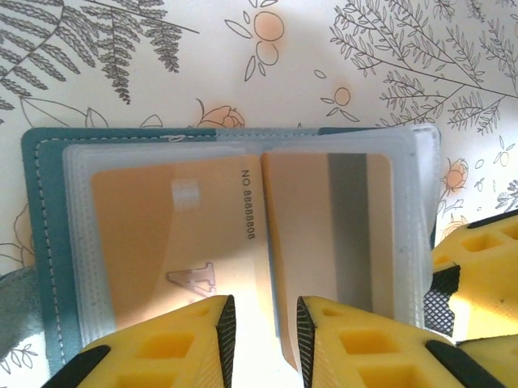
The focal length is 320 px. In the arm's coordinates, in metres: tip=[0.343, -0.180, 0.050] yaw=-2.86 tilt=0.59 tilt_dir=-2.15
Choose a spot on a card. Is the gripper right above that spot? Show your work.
Card: at (329, 206)
Spot straight below the gripper: (236, 283)
Gap right in the image: about 0.017 m
Gap up in the image: about 0.030 m
Image right, in the arm's axes = (cos(yaw), sin(yaw)) = (cos(-2.86), sin(-2.86)) = (-0.961, -0.278)
Image up, in the arm's axes = (-sin(yaw), cos(yaw)) = (0.278, -0.961)
Move = gap right * image right + gap up * image up = 0.017 * (-0.961, -0.278) + 0.030 * (0.278, -0.961) = (-0.008, -0.034) m
Target = tip + move = (0.343, -0.180) + (-0.008, -0.034) = (0.335, -0.214) m
Length of the move = sqrt((-0.008)^2 + (-0.034)^2) = 0.035 m
Lined up (within 0.02 m)? 0.035 >= 0.02, so no
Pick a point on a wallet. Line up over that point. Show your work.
Wallet: at (155, 221)
Spot straight below the gripper: (236, 283)
Gap right in the image: about -0.028 m
Gap up in the image: about 0.026 m
Image right, in the arm's axes = (cos(yaw), sin(yaw)) = (cos(-2.86), sin(-2.86)) = (-0.961, -0.278)
Image up, in the arm's axes = (-sin(yaw), cos(yaw)) = (0.278, -0.961)
Move = gap right * image right + gap up * image up = -0.028 * (-0.961, -0.278) + 0.026 * (0.278, -0.961) = (0.034, -0.017) m
Target = tip + move = (0.343, -0.180) + (0.034, -0.017) = (0.377, -0.197) m
Length of the move = sqrt(0.034^2 + (-0.017)^2) = 0.038 m
Lined up already (within 0.02 m)? 0.038 >= 0.02, so no
